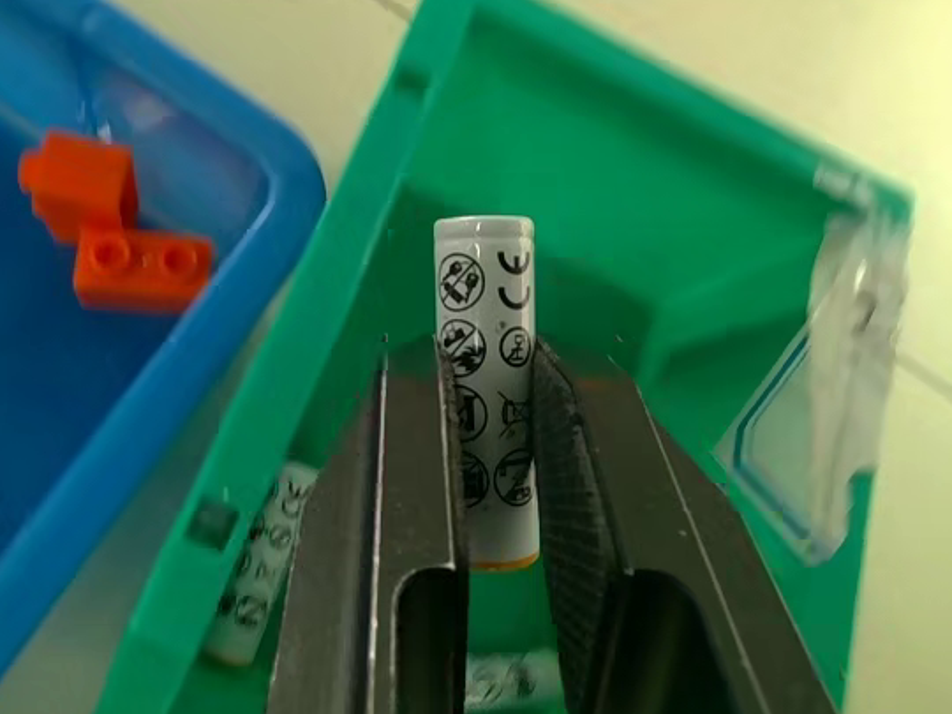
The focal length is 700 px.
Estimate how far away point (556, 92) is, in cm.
14.7
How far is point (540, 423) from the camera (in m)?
0.084
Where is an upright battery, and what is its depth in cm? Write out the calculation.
Position in the image: (485, 297)
Edges: (484, 215), (489, 570)
Size in pixels = √((489 - 484)² + (570 - 215)²) = 355 px
True size ≈ 4.6 cm
Distance from the camera = focal length × true size / size in pixels = 700 × 4.6 / 355 = 9.1 cm
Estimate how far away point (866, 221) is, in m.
0.149
